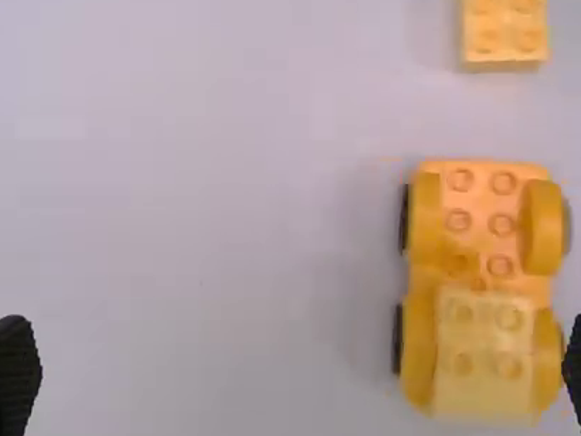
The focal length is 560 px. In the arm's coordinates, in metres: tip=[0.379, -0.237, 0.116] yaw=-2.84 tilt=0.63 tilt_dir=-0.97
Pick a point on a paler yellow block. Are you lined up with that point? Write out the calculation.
Paler yellow block: pixel (483, 358)
Where the gripper would land if lowered vertically: (376, 273)
Gap right in the picture ~ 0.038 m
Gap up in the picture ~ -0.025 m
Picture right, in the arm's axes = (cos(yaw), sin(yaw)) = (cos(-2.84), sin(-2.84)) = (-0.955, -0.297)
Picture up, in the arm's axes = (-sin(yaw), cos(yaw)) = (0.297, -0.955)
Move = gap right * picture right + gap up * picture up = 0.038 * (-0.955, -0.297) + (-0.025) * (0.297, -0.955) = (-0.044, 0.013) m
New position = tip + move = (0.379, -0.237) + (-0.044, 0.013) = (0.335, -0.224) m
Distance to move = sqrt((-0.044)**2 + 0.013**2) = 0.046 m
Lined up (within 0.02 m)? 0.046 >= 0.02, so no
